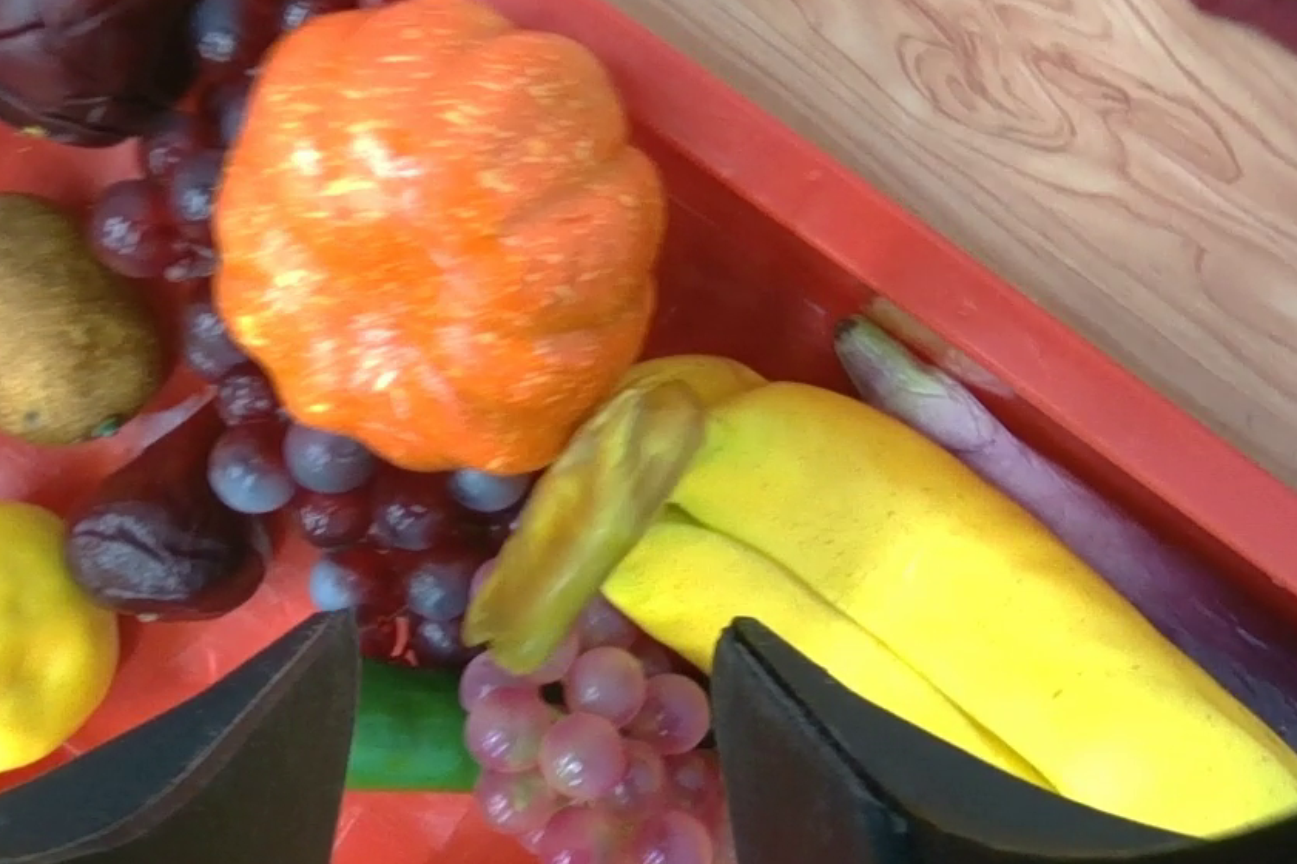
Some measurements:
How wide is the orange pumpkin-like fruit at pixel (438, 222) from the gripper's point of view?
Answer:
0.075 m or so.
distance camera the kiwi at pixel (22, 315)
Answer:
It's about 0.242 m away.
